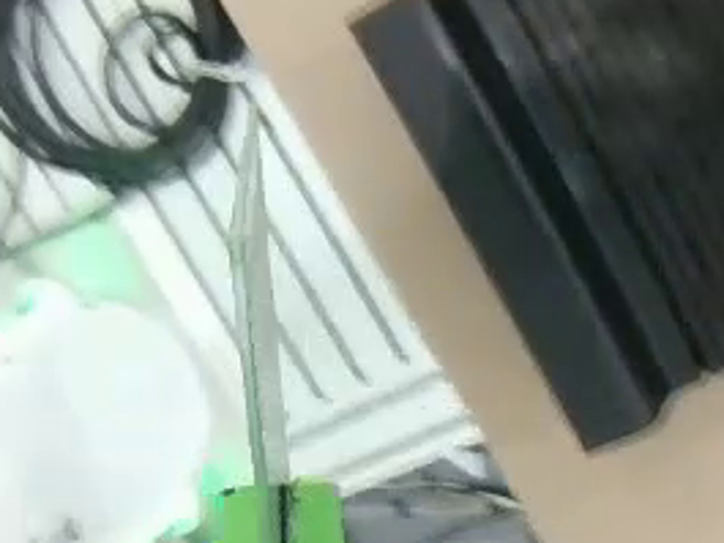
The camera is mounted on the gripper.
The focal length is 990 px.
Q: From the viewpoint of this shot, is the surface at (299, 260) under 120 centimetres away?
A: yes
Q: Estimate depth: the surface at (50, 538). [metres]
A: 0.466 metres
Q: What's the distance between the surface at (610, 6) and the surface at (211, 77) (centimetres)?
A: 27.5 centimetres
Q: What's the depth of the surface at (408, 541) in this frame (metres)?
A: 1.444 metres
